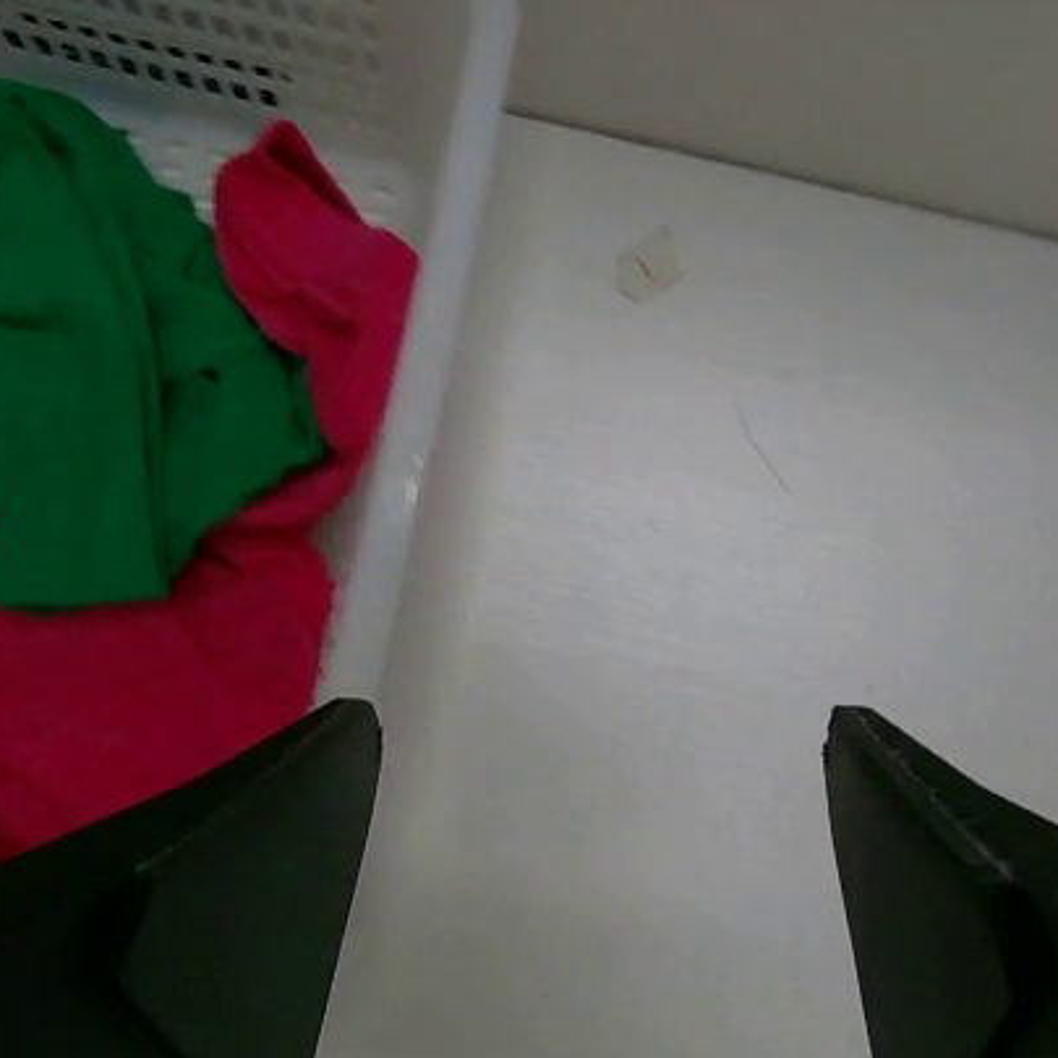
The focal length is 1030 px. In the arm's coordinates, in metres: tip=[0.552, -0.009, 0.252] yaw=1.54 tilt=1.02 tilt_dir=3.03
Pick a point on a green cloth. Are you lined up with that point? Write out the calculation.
Green cloth: pixel (30, 306)
Where the gripper would land if lowered straight down: (542, 740)
Error right in the image ≈ -0.165 m
Error up in the image ≈ 0.136 m
Image right, in the arm's axes = (cos(yaw), sin(yaw)) = (cos(1.54), sin(1.54)) = (0.031, 1.000)
Image up, in the arm's axes = (-sin(yaw), cos(yaw)) = (-1.000, 0.031)
Move = error right × image right + error up × image up = -0.165 × (0.031, 1.000) + 0.136 × (-1.000, 0.031) = (-0.141, -0.161) m
New position = tip + move = (0.552, -0.009) + (-0.141, -0.161) = (0.411, -0.170) m
Distance to move = √((-0.141)² + (-0.161)²) = 0.214 m
Lined up (within 0.02 m)? 0.214 ≥ 0.02, so no
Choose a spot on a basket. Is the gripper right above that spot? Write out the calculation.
Basket: pixel (382, 64)
Where the gripper would land if lowered straight down: (542, 740)
Error right in the image ≈ -0.061 m
Error up in the image ≈ 0.239 m
Image right, in the arm's axes = (cos(yaw), sin(yaw)) = (cos(1.54), sin(1.54)) = (0.031, 1.000)
Image up, in the arm's axes = (-sin(yaw), cos(yaw)) = (-1.000, 0.031)
Move = error right × image right + error up × image up = -0.061 × (0.031, 1.000) + 0.239 × (-1.000, 0.031) = (-0.241, -0.054) m
New position = tip + move = (0.552, -0.009) + (-0.241, -0.054) = (0.311, -0.063) m
Distance to move = √((-0.241)² + (-0.054)²) = 0.247 m
Lined up (within 0.02 m)? 0.247 ≥ 0.02, so no
